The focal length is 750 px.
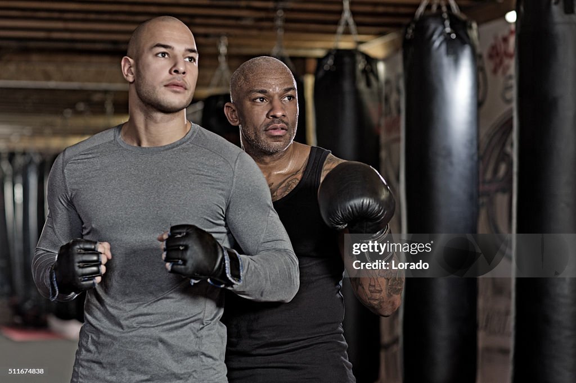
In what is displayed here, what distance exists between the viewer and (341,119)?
3729 mm

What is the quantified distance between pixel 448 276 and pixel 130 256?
1.91m

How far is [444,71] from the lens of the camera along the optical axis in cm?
325

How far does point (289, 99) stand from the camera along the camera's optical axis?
2068 mm

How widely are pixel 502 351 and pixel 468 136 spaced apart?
1613 mm

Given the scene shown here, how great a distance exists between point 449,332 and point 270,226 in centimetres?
176

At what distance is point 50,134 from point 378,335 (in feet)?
27.6

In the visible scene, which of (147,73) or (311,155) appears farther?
(311,155)

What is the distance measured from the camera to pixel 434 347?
10.8ft

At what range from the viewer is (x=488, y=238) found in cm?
423

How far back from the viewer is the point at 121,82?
6.54 m

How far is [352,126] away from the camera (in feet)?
12.2

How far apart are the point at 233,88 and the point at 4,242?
11.0m

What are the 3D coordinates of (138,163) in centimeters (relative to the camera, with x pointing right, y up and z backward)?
(-35, 7, -176)

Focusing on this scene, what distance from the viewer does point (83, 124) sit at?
1005cm

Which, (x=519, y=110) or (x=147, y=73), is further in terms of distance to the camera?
(x=519, y=110)

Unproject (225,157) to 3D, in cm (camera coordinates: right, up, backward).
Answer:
(-15, 8, -181)

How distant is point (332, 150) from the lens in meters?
3.72

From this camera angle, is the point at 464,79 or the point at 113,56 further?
the point at 113,56

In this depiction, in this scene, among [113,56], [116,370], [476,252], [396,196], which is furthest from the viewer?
[113,56]

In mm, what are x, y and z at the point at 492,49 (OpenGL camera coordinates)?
(1205, 837, -4410)

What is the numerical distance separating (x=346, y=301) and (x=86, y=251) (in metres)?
2.27

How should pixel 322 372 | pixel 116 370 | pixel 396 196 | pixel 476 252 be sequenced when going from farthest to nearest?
pixel 396 196 → pixel 476 252 → pixel 322 372 → pixel 116 370
